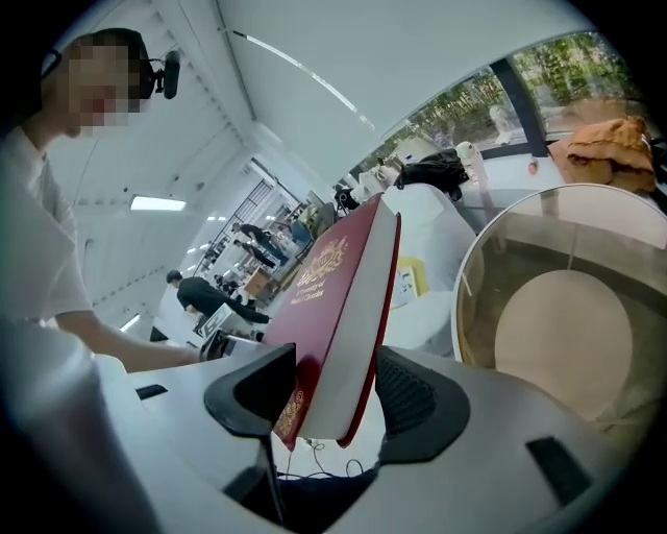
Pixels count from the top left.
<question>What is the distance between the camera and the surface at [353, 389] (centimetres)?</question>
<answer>About 8.0 centimetres from the camera.</answer>
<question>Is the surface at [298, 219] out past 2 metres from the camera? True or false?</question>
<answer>true</answer>
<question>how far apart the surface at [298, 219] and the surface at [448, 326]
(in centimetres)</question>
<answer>About 270.9 centimetres apart.</answer>
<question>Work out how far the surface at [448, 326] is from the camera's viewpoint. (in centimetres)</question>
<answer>I'd say 38.5 centimetres.</answer>
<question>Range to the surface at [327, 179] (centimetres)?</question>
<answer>Maybe 225.8 centimetres.</answer>
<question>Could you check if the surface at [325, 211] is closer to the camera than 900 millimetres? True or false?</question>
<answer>false</answer>
